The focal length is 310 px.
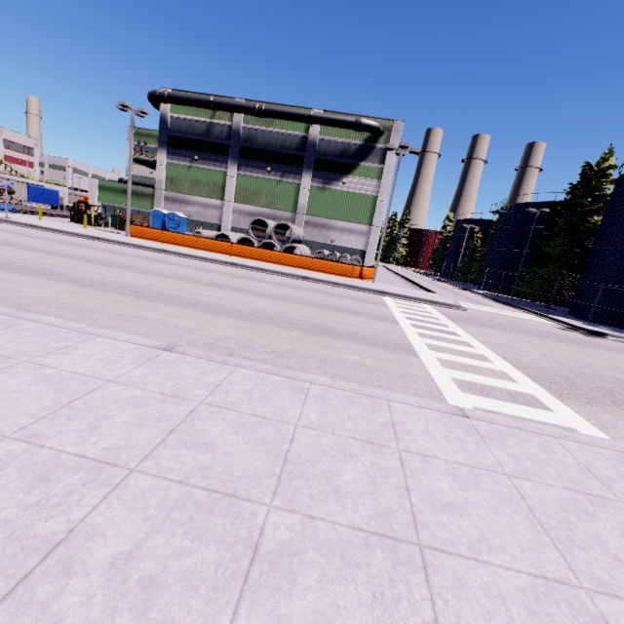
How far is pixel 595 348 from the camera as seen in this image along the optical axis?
1452 cm

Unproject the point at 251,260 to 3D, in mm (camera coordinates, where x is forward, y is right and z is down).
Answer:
(24594, -4803, -4035)

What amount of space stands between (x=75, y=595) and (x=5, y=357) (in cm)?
380

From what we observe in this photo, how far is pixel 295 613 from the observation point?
1904mm

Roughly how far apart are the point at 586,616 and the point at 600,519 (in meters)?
1.39

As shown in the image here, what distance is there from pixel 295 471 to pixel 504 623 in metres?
1.82

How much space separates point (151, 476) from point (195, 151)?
123ft

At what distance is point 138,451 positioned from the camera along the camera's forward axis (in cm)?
296

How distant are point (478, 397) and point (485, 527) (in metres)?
4.06

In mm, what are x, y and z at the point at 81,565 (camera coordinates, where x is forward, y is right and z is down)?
(1953, -1443, 1590)

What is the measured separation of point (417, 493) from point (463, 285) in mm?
53183

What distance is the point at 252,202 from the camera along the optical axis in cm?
3350

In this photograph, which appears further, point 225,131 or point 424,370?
point 225,131

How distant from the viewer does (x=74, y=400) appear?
3.56 meters

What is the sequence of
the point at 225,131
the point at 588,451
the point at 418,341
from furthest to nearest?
the point at 225,131, the point at 418,341, the point at 588,451

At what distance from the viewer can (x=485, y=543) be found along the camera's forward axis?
2.64 metres

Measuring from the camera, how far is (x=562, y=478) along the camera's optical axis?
12.3ft

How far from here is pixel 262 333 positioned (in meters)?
7.98

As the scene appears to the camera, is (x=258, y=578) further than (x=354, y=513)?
No

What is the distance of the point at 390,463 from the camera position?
3443 millimetres

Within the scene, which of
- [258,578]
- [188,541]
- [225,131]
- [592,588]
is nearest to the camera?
[258,578]

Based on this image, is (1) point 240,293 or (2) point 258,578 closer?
(2) point 258,578

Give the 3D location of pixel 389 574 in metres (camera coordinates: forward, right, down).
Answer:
(2.24, 0.56, 1.89)
